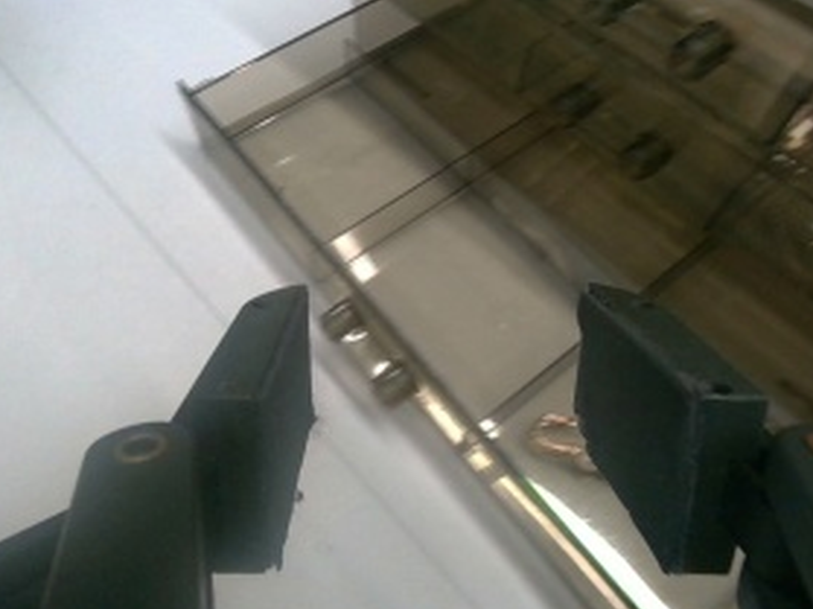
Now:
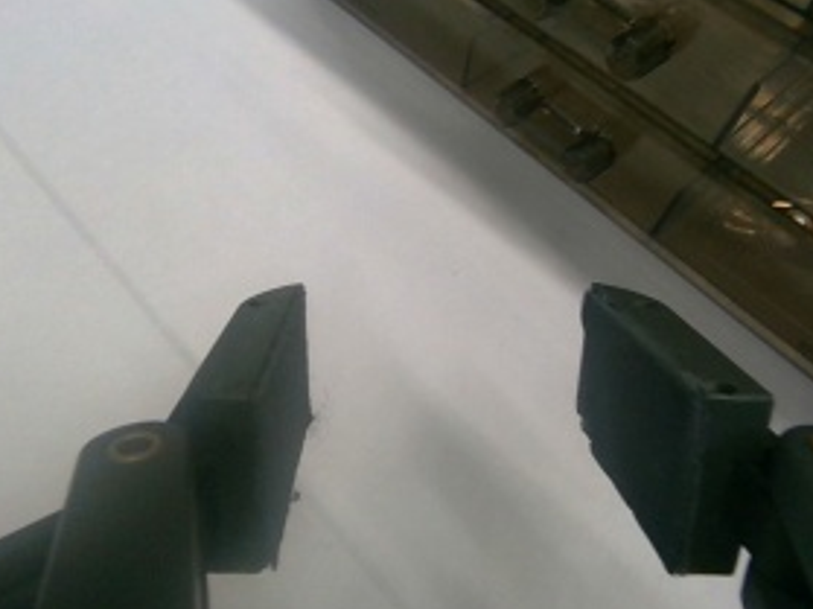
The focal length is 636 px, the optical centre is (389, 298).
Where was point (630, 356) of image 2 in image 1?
on the gripper
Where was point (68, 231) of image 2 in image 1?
[182, 288]
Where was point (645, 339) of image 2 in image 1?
on the gripper
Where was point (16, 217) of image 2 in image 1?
[139, 276]
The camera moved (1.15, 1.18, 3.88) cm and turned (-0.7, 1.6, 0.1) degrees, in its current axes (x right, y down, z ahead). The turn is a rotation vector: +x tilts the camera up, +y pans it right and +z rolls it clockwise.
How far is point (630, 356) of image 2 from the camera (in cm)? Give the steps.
Match in image 1: it moves with the camera, so can't triangulate
Depth by eye ~ 8.6 cm
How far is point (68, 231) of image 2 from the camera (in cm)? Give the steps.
Match in image 1: (182, 288)
Lens distortion: small
Without the rotation = (182, 288) rotated by (0.7, -1.6, -0.1) degrees = (162, 280)
Disparity in x = 162 - 68 = 94 px
Pixels from centre = 162 - 389 = -227 px
Depth = (focal length * move right - pixels from centre * move ahead) / disparity = (636 * 1.15 - (-227) * 3.88) / 94 = (731.4 - (-880.76)) / 94 = 1612.16 / 94 = 17.2 cm
